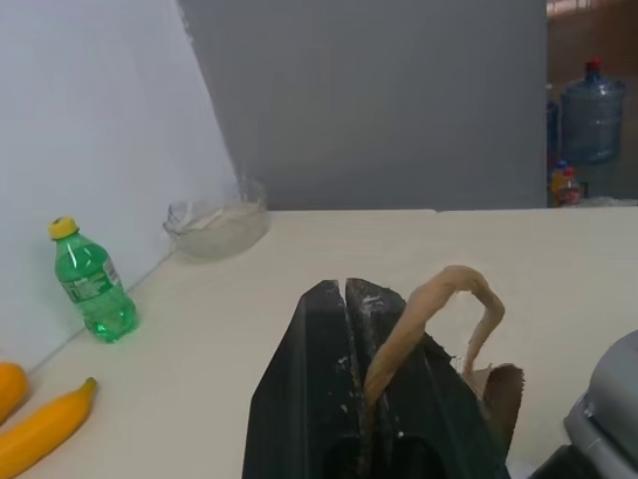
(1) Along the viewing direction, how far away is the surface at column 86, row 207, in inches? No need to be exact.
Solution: Around 24 inches.
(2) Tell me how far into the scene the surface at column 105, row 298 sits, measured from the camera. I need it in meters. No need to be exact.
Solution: Estimated at 0.56 meters.
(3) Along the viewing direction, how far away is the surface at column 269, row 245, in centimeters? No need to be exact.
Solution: It's 71 centimeters away.
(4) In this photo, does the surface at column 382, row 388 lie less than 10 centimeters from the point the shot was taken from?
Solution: Yes
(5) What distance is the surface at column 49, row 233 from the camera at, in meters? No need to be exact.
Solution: Approximately 0.52 meters.
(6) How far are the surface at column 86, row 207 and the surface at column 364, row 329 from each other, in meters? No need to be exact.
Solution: It's about 0.64 meters.
